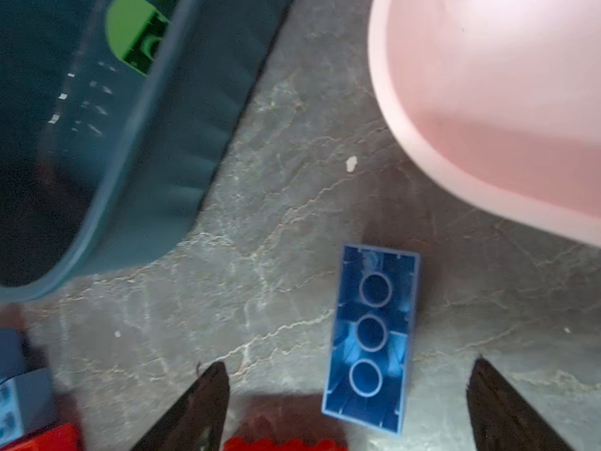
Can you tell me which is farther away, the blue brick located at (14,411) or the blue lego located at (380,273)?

blue brick

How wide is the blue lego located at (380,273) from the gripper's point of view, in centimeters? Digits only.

3.1

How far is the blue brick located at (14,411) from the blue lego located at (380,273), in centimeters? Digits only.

23.2

